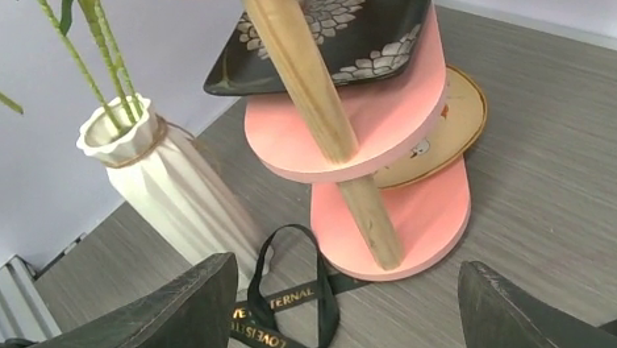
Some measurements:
### Should someone who says the vase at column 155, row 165 appears left of the gripper in the wrist camera view be corrected? Format: JSON
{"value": "no"}

### If air were blown at the vase from the outside inward toward the photo's middle, which way would the vase be pushed, right or left? Format: JSON
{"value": "right"}

